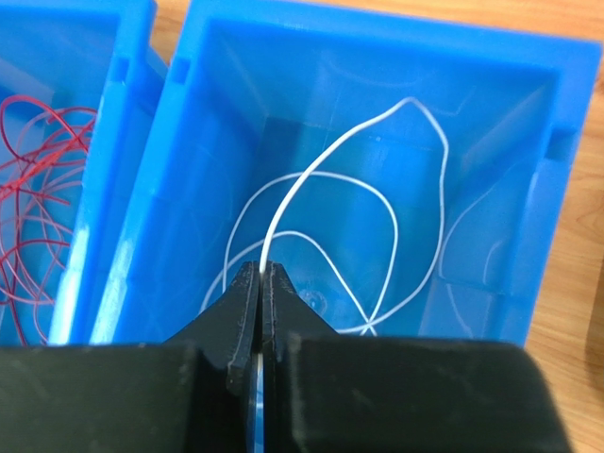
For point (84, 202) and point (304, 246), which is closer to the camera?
point (84, 202)

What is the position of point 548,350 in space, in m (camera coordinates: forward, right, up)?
(0.242, 0.137, -0.070)

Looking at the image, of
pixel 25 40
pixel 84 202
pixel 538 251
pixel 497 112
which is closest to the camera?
pixel 538 251

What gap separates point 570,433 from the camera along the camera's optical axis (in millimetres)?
237

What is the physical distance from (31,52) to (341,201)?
20.6 centimetres

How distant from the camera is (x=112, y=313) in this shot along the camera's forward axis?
6.15 inches

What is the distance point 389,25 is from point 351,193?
0.390 feet

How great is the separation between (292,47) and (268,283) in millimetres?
109

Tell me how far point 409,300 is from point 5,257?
25.5 centimetres

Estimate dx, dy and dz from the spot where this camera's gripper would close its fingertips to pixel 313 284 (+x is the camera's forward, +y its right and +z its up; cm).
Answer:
(10.9, 2.3, -2.0)

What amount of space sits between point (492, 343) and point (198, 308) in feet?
0.72

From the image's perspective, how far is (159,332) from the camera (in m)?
0.19

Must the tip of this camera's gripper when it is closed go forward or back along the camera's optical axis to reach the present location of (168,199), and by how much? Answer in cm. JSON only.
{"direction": "forward", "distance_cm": 2.1}

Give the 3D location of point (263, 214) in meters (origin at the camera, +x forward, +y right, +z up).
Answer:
(0.264, -0.025, 0.008)

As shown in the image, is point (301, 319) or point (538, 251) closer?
point (301, 319)

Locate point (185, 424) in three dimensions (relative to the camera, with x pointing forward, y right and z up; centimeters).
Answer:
(3.3, -1.0, -1.6)

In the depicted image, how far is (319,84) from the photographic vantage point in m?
0.20

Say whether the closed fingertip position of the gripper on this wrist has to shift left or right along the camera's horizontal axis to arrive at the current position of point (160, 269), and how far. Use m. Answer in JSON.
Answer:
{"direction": "left", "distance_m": 0.048}

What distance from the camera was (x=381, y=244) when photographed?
10.02 inches

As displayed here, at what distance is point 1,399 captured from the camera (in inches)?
1.15

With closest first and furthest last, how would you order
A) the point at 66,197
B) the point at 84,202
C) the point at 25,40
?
the point at 84,202, the point at 25,40, the point at 66,197

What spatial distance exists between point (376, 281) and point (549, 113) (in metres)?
0.14

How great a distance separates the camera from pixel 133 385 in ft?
0.10

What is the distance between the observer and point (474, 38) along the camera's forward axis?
150 mm

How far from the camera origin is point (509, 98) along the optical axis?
17.1 cm

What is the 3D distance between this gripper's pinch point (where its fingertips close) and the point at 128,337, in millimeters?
68

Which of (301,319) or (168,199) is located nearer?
(301,319)
